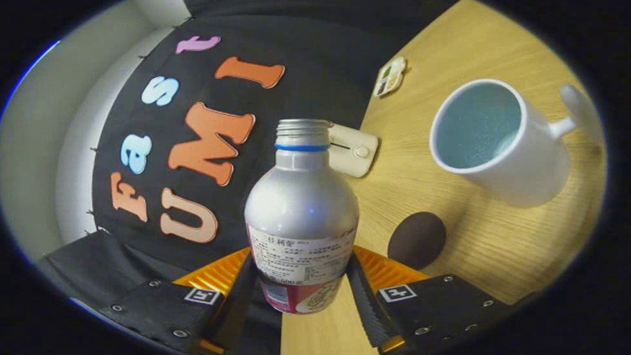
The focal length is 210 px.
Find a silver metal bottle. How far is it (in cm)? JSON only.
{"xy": [301, 205], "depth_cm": 9.7}
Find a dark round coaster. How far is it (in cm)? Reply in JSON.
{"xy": [416, 239], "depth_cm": 23.1}
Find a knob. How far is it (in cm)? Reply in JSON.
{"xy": [360, 152], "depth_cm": 44.9}
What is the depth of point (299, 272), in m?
0.10
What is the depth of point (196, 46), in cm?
71.5
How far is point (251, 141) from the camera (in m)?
0.79
